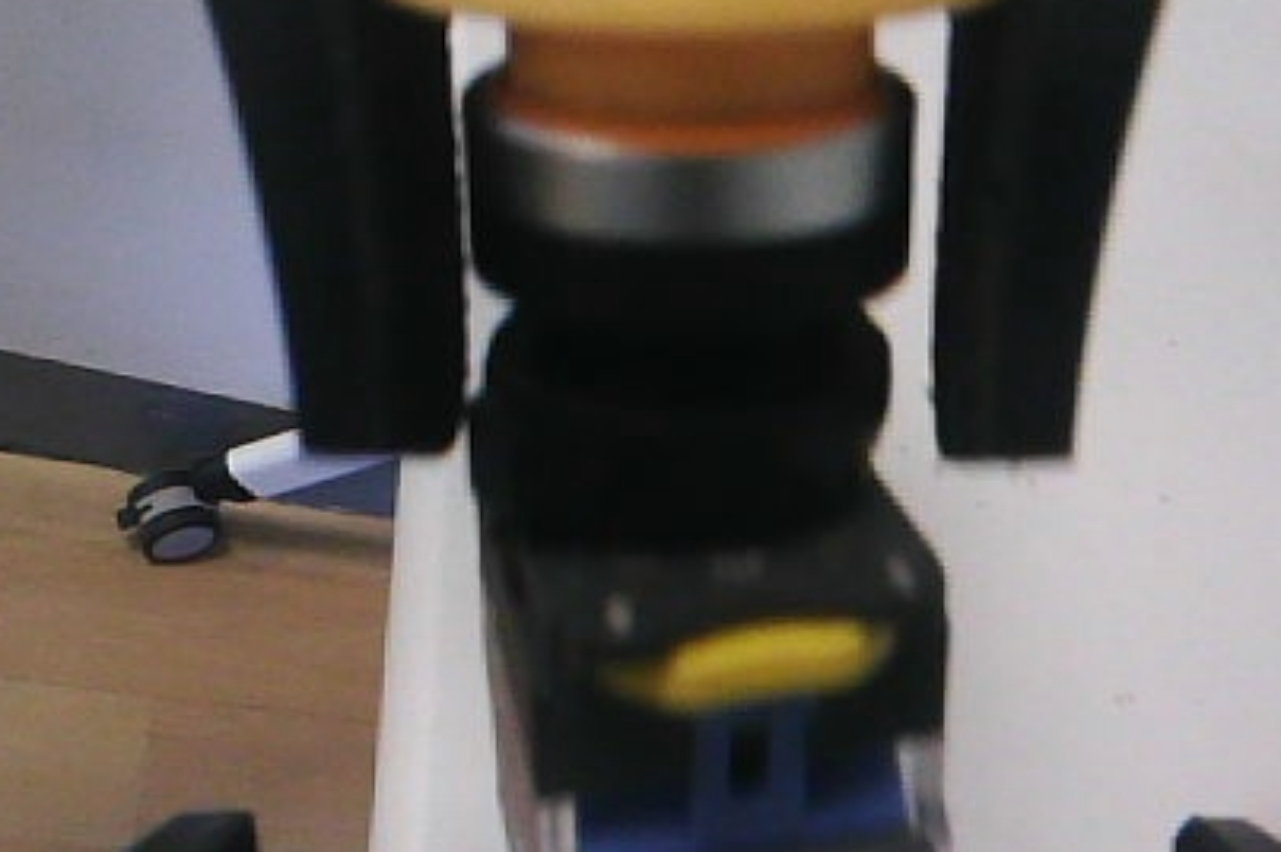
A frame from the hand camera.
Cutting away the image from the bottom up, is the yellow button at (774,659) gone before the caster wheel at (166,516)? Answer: Yes.
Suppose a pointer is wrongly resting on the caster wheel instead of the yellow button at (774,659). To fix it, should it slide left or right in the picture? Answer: Right.
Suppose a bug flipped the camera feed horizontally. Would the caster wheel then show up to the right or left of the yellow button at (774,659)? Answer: Right.
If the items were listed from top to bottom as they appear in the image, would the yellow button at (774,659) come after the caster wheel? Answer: Yes.
